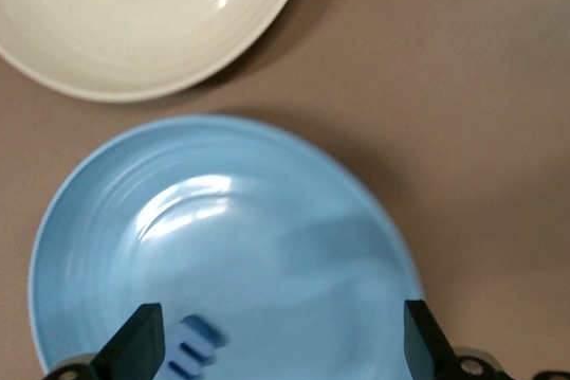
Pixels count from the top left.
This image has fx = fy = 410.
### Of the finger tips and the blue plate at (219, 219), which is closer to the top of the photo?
the blue plate at (219, 219)

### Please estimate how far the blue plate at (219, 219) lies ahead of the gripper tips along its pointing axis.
approximately 2.0 inches

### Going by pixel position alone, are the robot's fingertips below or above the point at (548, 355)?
above

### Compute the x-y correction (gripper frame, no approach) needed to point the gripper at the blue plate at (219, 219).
left 1.4 inches / up 0.9 inches

